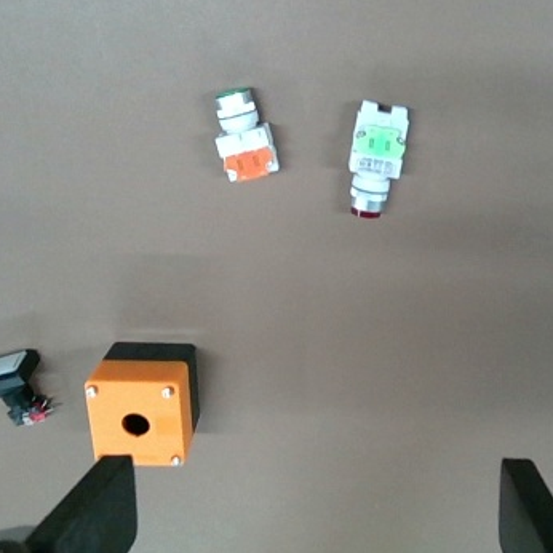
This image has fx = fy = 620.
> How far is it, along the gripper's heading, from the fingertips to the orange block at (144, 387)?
298 millimeters
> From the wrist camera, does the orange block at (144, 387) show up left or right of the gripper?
Left
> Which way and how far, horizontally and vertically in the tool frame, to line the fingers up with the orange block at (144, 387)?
Left: 150 millimeters, down: 61 millimeters
